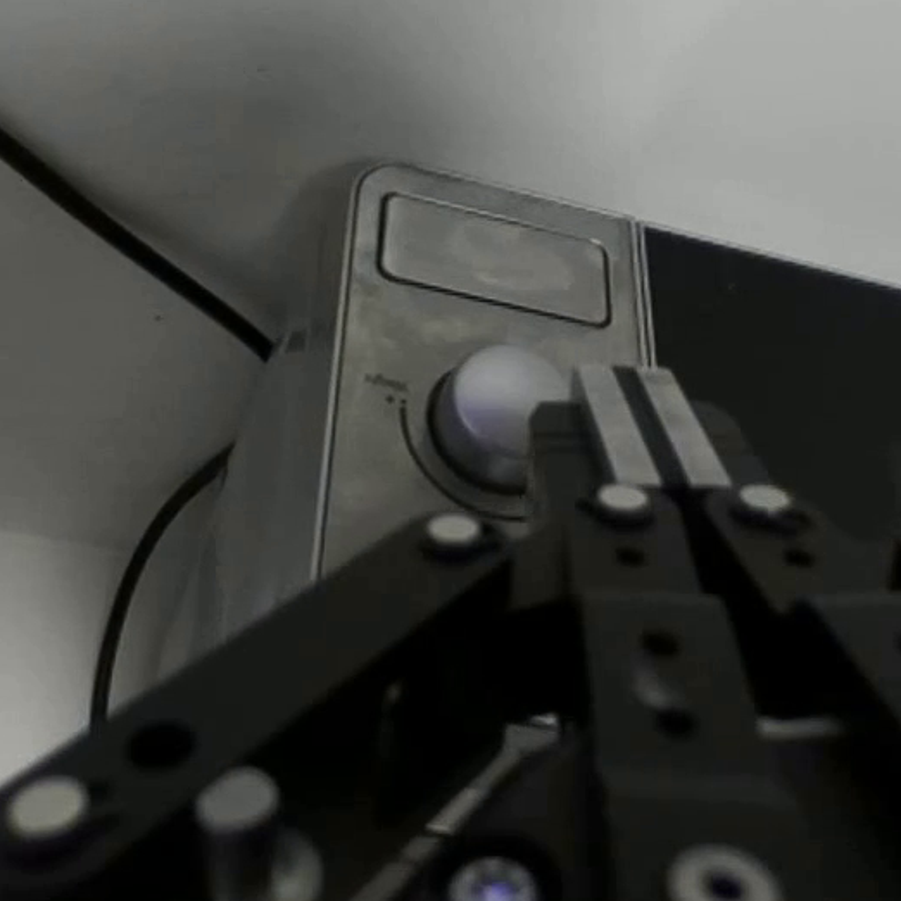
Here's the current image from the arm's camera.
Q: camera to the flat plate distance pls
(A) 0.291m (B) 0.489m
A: (A) 0.291m
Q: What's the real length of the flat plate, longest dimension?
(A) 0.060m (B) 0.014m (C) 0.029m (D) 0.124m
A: (A) 0.060m
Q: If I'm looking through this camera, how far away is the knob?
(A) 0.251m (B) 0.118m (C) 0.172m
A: (A) 0.251m
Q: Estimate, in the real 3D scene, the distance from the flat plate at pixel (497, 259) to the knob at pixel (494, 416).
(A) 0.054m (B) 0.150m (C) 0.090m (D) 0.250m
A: (A) 0.054m
